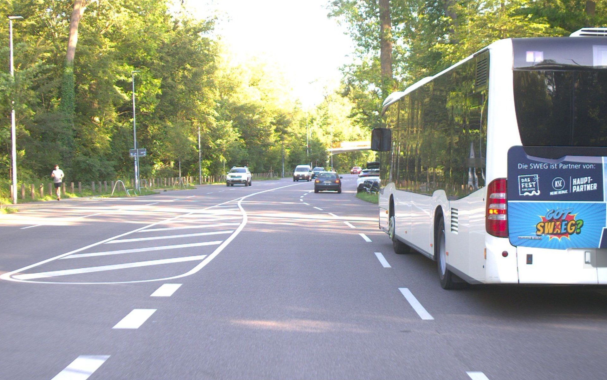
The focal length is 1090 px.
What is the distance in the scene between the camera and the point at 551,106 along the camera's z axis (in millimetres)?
10105

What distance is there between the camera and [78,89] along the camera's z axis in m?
76.4

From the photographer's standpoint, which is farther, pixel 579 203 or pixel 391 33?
pixel 391 33

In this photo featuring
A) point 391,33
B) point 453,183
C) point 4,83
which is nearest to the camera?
point 453,183

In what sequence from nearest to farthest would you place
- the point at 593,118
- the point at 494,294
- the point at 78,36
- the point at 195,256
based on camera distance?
the point at 593,118, the point at 494,294, the point at 195,256, the point at 78,36

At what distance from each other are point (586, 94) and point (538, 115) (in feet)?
1.52

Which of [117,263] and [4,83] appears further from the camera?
[4,83]

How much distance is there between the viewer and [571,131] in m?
10.1

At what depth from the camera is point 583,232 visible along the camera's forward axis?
33.1ft

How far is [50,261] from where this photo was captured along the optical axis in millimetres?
18919

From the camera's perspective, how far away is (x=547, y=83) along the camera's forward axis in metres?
10.0

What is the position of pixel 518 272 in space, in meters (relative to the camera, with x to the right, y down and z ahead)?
(1.99, 0.76, 10.08)

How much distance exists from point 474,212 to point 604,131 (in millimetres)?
2499

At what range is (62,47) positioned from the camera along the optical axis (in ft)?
254

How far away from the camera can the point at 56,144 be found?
223ft

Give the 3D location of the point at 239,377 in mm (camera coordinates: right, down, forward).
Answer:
(-494, 1442, 8403)

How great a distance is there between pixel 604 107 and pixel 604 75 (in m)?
0.30

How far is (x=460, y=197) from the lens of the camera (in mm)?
13285

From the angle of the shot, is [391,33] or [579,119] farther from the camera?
[391,33]

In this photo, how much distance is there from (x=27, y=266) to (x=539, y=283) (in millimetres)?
10479

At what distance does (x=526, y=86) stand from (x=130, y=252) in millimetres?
12542

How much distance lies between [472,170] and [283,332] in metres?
3.27

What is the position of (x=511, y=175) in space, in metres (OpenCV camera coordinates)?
(1.95, -0.13, 10.19)
